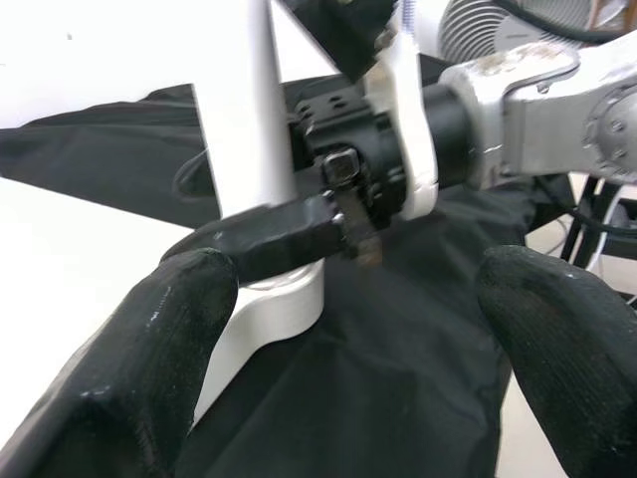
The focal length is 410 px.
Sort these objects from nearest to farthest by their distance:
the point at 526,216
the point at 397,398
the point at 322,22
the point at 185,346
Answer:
1. the point at 185,346
2. the point at 322,22
3. the point at 397,398
4. the point at 526,216

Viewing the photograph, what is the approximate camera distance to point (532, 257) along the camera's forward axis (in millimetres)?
82

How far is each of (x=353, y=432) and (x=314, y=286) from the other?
67mm

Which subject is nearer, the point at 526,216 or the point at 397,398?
the point at 397,398

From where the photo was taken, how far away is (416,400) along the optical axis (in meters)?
0.18

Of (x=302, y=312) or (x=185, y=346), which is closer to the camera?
(x=185, y=346)

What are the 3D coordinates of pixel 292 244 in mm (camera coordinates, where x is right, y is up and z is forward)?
(-10, -2, 140)

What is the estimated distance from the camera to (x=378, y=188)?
0.16 metres

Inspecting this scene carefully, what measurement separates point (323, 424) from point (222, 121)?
13.8cm

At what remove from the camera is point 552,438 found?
71 millimetres

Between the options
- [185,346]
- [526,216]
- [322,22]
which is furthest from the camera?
[526,216]

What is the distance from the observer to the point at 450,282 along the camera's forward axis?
0.788 feet

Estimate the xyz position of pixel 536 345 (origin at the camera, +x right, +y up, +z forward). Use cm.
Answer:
(4.1, -2.0, 7.6)

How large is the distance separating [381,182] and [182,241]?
0.08m

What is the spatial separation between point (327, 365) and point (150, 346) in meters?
0.15

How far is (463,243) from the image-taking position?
26.2cm

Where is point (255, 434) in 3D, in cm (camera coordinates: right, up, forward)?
(-3.0, -8.8, 18.0)

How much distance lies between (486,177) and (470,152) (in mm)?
15

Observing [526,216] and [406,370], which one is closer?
[406,370]

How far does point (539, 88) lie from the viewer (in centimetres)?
16.1

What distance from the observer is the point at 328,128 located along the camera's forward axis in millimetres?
159

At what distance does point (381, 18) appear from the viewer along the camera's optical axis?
13.2cm

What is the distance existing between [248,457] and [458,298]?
0.14 meters
